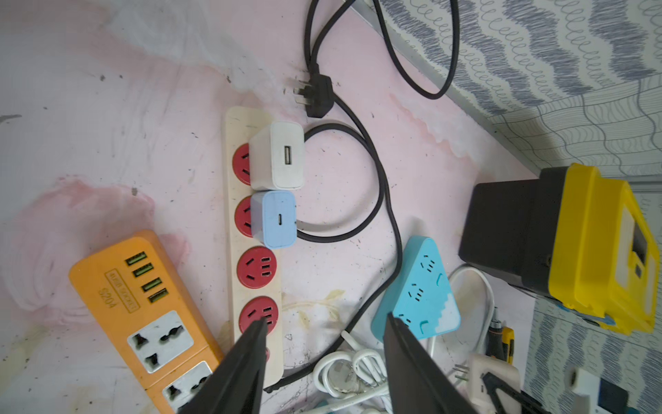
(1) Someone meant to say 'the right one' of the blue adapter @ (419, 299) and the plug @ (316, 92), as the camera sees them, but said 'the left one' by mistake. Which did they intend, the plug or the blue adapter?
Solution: The blue adapter
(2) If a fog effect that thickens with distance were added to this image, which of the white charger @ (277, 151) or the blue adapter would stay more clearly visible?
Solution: The white charger
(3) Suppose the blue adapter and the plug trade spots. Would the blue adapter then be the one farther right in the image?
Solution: No
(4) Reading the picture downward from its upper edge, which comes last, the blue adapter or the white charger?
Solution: The blue adapter
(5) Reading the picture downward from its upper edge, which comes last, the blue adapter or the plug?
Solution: The blue adapter
